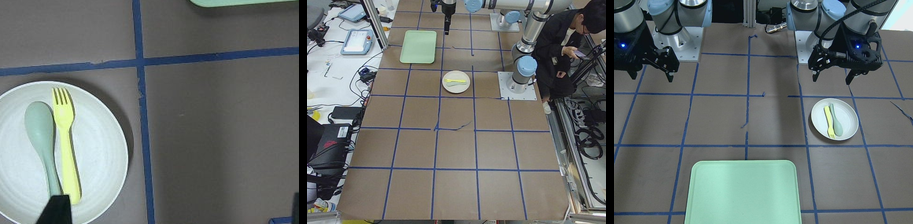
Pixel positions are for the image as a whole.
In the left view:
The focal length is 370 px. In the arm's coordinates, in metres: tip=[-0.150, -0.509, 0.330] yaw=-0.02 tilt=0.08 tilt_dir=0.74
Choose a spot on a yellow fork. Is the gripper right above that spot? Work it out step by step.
Yellow fork: at (66, 147)
Where the gripper would land: (154, 105)
Offset right in the image ≈ -0.119 m
Offset up in the image ≈ -0.054 m
Image right, in the arm's axes = (cos(yaw), sin(yaw)) = (cos(-0.02), sin(-0.02)) = (1.000, -0.020)
Image up, in the arm's axes = (-sin(yaw), cos(yaw)) = (0.020, 1.000)
Move = offset right * image right + offset up * image up = -0.119 * (1.000, -0.020) + (-0.054) * (0.020, 1.000) = (-0.120, -0.052) m
New position = tip + move = (-0.150, -0.509) + (-0.120, -0.052) = (-0.270, -0.561) m
Length of the move = sqrt((-0.120)^2 + (-0.052)^2) = 0.131 m
Lined up (within 0.02 m)? 0.131 >= 0.02, so no
